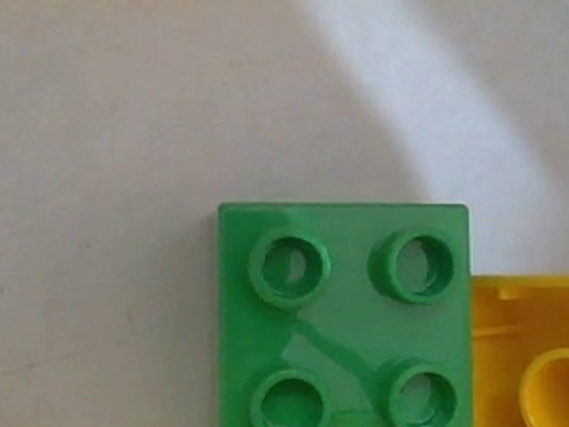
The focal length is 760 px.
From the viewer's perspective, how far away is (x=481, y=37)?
0.384 ft

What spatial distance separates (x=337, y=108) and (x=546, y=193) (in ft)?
0.118

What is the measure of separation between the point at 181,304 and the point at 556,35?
2.84 inches

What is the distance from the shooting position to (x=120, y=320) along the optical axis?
10.5cm

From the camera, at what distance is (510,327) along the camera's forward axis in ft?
0.321

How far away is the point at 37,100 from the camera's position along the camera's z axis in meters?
0.106

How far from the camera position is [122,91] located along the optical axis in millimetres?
108

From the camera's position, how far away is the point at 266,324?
0.089 m

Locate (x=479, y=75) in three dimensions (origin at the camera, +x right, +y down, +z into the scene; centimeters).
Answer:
(3.0, -2.1, 11.6)

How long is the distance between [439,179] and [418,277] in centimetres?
2.7

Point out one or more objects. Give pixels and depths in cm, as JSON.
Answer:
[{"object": "green lego", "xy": [341, 379], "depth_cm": 8.8}]

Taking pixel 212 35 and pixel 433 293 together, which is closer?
pixel 433 293

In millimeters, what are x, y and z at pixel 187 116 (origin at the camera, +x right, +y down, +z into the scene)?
(-14, -14, 109)

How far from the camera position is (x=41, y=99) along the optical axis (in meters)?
0.106

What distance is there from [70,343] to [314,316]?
0.036 meters

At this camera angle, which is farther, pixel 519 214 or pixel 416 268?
pixel 519 214

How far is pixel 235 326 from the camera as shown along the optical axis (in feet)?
0.291
